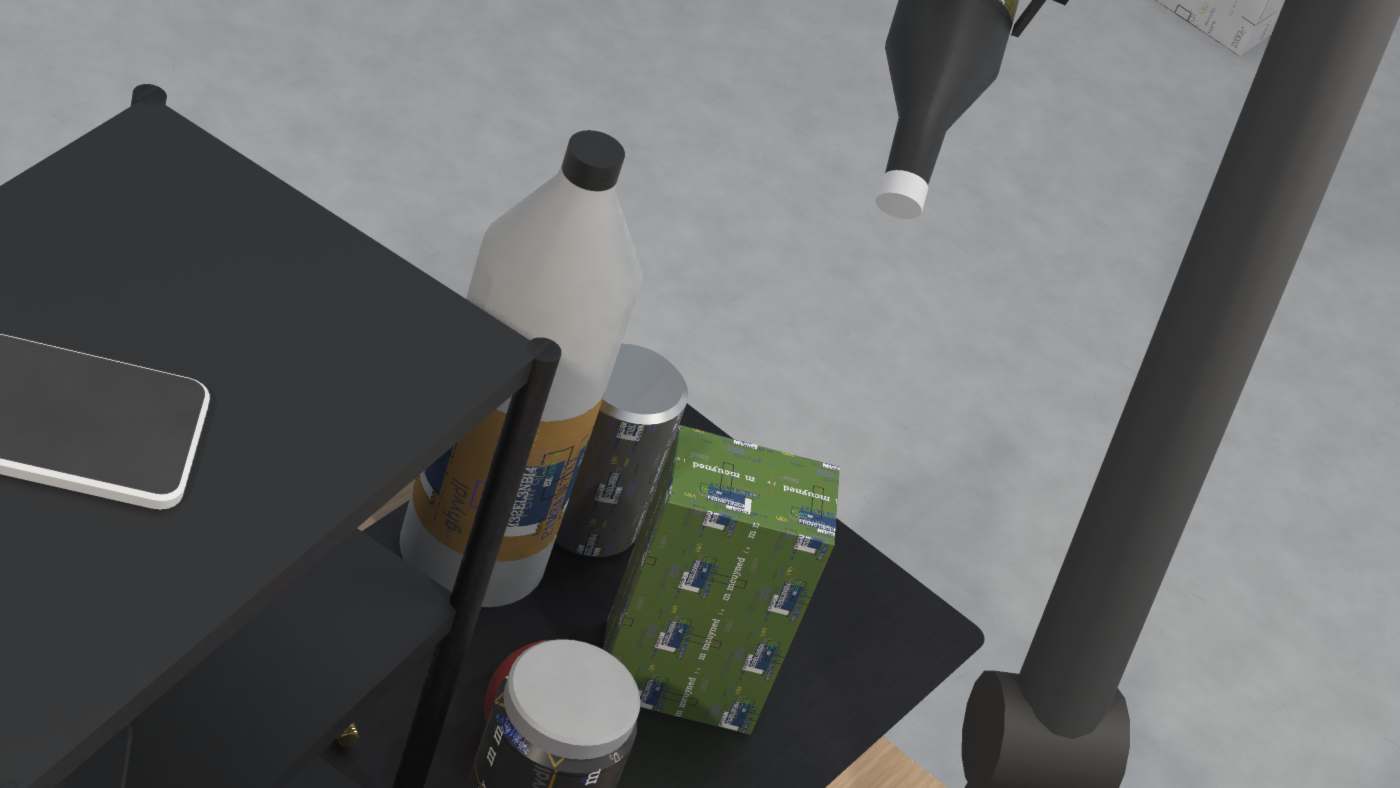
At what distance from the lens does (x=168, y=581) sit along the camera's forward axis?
3.402 feet

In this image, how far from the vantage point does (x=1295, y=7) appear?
3.888 ft

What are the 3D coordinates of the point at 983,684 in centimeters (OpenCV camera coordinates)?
(14.9, 15.3, 141.3)

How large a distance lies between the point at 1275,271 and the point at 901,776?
44.2 centimetres

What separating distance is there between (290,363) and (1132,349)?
2.390 meters

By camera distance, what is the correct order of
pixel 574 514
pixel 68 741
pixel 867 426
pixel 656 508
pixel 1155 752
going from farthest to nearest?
pixel 867 426
pixel 1155 752
pixel 574 514
pixel 656 508
pixel 68 741

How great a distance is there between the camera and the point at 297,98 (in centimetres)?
333.3

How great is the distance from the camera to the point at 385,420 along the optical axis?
1131 mm

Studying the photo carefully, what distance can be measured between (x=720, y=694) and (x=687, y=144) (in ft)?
6.626

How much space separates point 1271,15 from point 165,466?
316.0 cm

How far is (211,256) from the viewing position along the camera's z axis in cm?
117.5

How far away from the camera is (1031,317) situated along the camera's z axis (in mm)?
3409

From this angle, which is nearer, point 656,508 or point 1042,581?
point 656,508

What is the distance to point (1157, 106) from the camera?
3.836 m

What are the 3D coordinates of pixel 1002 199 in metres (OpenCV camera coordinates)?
(0.403, -0.259, 3.575)

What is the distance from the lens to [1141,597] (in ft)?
4.389

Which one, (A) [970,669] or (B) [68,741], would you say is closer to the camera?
(B) [68,741]
